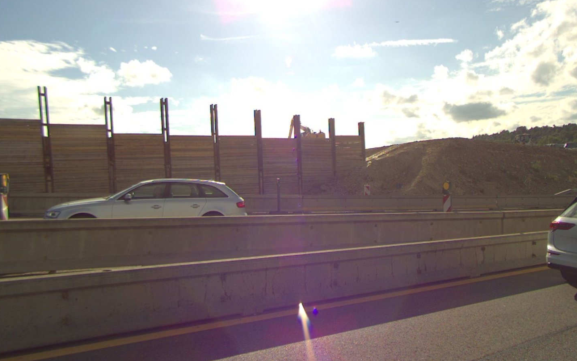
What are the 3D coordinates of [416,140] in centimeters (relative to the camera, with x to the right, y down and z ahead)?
(1112, -332, 3422)

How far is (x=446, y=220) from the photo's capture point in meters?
9.21

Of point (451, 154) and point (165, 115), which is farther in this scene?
point (451, 154)

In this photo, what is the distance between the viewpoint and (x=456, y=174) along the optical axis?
2895 centimetres

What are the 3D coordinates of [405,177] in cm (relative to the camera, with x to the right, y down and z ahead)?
(788, -18, 2669)

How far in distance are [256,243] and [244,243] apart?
24 centimetres

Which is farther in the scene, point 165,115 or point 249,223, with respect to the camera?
point 165,115

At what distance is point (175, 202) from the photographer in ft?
30.8

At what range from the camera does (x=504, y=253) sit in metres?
6.90

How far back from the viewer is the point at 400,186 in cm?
2520

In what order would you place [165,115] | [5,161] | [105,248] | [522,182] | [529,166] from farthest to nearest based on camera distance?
1. [529,166]
2. [522,182]
3. [165,115]
4. [5,161]
5. [105,248]

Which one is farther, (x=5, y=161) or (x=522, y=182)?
(x=522, y=182)

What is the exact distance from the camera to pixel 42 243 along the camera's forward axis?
6154 mm

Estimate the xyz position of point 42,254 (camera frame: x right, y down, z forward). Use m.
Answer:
(-3.76, 1.08, 6.18)

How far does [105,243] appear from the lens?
21.4ft

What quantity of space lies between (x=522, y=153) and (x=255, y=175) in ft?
88.1

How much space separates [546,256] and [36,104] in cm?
2326

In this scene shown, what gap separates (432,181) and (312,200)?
11.9 metres

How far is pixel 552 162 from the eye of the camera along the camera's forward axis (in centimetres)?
3858

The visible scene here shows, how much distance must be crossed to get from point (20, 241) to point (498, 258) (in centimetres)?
771

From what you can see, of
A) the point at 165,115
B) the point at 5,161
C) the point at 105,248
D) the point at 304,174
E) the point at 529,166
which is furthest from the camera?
the point at 529,166

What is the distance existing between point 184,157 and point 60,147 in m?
6.57

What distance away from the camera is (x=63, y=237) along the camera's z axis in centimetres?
628
